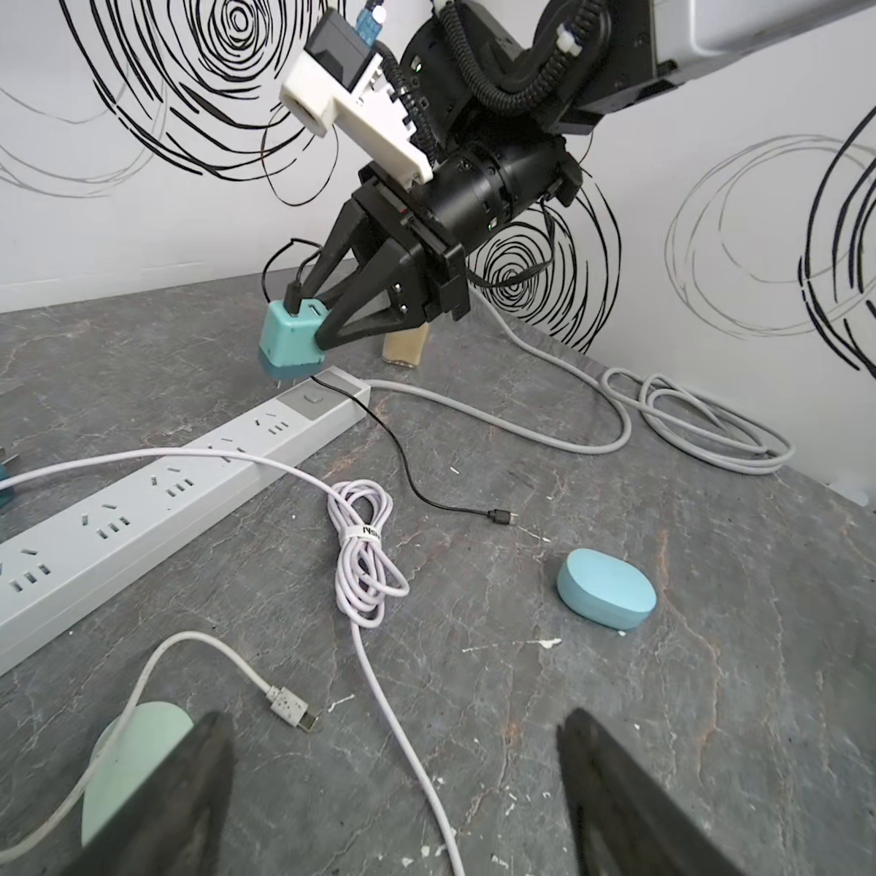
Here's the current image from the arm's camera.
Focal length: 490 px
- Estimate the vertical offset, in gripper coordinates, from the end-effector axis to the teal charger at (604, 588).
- down: 131 mm
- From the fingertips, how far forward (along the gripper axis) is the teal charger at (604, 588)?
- 178 mm
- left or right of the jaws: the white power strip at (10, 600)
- left
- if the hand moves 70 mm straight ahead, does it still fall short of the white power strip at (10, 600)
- yes
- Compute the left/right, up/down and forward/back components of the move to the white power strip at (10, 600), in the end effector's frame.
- left: 176 mm / down: 74 mm / forward: 109 mm
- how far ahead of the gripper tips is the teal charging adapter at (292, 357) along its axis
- 256 mm
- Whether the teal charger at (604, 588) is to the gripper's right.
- yes
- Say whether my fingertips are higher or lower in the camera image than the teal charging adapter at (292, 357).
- lower
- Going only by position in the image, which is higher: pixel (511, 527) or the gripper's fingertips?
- pixel (511, 527)
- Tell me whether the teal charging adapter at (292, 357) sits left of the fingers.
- yes
